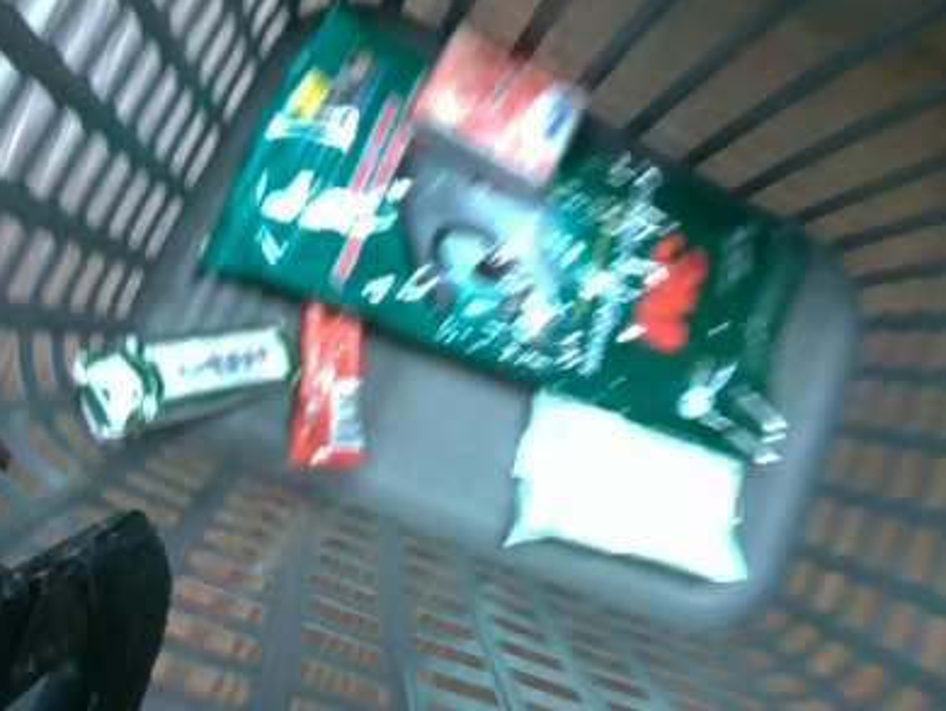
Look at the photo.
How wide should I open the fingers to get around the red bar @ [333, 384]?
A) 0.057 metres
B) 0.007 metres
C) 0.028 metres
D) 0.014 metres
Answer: C)
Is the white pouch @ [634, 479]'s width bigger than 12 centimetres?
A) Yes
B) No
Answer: B)
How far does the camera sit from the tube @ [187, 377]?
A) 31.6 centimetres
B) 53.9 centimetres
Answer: A)
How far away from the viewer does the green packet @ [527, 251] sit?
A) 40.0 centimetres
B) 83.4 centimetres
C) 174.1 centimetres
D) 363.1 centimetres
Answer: A)
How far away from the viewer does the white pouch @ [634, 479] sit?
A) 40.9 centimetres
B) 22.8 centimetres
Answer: A)
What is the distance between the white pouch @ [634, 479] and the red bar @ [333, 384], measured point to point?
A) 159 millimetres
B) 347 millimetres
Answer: A)
